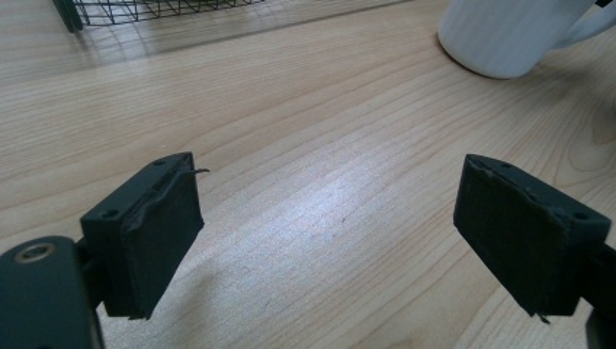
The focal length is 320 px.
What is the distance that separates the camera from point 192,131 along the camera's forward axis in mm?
161

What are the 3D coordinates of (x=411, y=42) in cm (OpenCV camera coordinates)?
(8.4, -10.6, 25.4)

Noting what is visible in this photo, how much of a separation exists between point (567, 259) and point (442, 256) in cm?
8.7

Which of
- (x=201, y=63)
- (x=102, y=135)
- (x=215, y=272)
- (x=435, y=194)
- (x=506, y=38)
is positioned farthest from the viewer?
(x=506, y=38)

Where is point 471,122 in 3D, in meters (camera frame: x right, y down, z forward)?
(0.110, -0.035, 0.211)

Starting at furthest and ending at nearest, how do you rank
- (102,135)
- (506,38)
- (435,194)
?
1. (506,38)
2. (435,194)
3. (102,135)

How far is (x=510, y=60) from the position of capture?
0.752 feet

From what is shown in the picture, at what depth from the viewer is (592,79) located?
28.2 centimetres

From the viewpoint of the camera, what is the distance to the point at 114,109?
0.159 m

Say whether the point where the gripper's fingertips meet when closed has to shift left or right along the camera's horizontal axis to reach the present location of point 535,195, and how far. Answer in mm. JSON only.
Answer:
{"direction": "right", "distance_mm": 42}

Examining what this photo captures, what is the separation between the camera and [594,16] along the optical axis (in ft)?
0.741

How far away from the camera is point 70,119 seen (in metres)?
0.150

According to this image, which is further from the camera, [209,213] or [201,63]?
[201,63]

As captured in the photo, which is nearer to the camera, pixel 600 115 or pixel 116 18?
pixel 116 18

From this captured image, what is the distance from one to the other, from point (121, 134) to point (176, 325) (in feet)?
0.306

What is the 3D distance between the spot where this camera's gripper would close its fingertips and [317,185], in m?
0.046

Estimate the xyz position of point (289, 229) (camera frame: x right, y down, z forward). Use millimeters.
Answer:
(-8, 24, 142)

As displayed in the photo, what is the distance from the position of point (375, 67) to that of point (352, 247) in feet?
0.458

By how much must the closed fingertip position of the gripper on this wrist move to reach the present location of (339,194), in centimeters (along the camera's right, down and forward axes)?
(0.6, 0.8, 4.6)

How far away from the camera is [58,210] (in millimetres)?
126

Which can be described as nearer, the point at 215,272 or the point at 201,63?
the point at 215,272

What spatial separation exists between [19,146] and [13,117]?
1.8 cm

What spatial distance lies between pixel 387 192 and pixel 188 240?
0.105 metres

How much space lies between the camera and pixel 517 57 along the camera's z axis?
22.7 cm

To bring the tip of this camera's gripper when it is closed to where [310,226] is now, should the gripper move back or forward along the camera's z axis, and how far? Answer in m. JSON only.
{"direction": "forward", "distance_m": 0.033}

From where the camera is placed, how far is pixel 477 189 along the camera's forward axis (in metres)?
0.090

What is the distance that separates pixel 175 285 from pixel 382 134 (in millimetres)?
134
